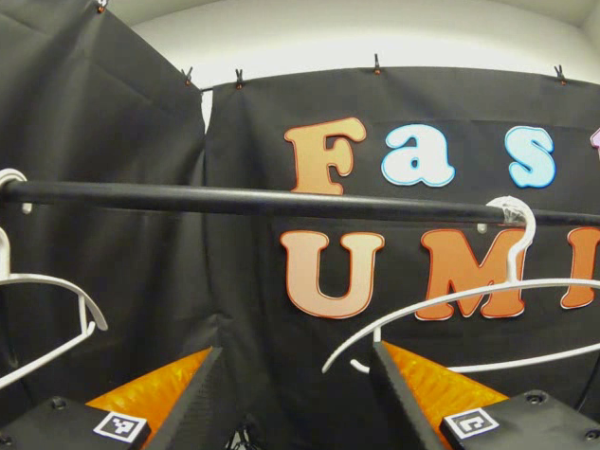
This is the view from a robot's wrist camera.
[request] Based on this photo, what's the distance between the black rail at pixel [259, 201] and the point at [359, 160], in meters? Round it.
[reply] Close to 0.85 meters.
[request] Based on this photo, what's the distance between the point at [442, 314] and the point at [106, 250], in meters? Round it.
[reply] Close to 0.95 meters.
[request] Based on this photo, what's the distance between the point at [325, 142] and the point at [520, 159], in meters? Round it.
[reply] Close to 0.72 meters.
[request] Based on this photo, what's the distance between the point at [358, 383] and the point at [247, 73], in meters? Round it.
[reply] Close to 1.58 meters.
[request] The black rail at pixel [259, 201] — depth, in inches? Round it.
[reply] About 9 inches from the camera.
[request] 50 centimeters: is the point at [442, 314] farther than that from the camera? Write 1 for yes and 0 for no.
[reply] 1
